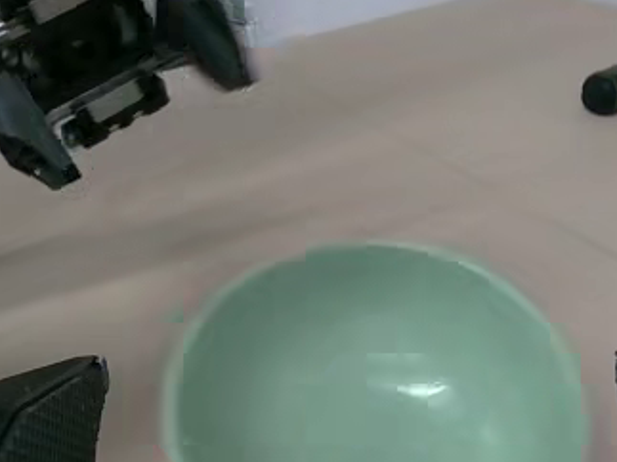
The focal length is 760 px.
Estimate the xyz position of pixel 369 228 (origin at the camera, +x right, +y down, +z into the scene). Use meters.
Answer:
(0.037, -0.001, 0.459)

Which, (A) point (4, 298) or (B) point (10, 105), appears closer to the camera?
(B) point (10, 105)

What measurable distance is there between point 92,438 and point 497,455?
0.206m

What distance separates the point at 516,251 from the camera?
1.389 ft

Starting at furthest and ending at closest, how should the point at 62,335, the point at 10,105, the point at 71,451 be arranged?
the point at 62,335 > the point at 10,105 > the point at 71,451

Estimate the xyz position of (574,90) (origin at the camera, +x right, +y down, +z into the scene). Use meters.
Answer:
(0.211, -0.111, 0.611)

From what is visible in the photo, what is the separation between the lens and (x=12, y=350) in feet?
1.262

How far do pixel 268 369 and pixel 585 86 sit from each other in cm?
39.5

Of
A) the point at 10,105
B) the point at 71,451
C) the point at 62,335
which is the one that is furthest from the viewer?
the point at 62,335

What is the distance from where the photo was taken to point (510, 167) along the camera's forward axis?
1.678ft

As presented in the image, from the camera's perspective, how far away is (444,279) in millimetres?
292

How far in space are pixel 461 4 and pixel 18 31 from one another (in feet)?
2.138

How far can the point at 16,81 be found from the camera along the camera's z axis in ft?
0.787

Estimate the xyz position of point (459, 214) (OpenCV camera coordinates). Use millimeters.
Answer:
(92, -9, 463)

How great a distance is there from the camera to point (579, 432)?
0.763 ft

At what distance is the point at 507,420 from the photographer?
27.3 cm

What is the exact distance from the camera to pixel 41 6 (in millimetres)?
241

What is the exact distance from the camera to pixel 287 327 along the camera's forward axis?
11.51 inches

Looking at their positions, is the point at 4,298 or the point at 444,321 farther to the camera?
the point at 4,298

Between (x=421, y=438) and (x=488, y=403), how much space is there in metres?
0.029

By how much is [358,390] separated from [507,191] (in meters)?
0.231

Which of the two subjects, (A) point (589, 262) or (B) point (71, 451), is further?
(A) point (589, 262)

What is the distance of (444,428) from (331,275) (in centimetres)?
7.3
